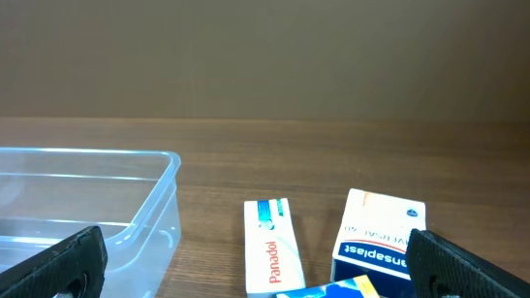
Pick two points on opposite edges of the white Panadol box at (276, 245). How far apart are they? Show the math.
Real size ≈ 5.2 cm
Endpoints: (244, 248), (296, 244)
Apparent size = √((296 − 244)² + (248 − 244)²) = 52 px
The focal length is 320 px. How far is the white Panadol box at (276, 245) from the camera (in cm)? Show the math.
Distance = focal length × real size ÷ apparent size = 320 × 5.2 ÷ 52 = 32.0 cm
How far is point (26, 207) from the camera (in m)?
0.378
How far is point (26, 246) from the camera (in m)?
0.213
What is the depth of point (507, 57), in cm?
54.6
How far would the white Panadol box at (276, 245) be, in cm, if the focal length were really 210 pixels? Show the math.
Distance = focal length × real size ÷ apparent size = 210 × 5.2 ÷ 52 = 21.0 cm
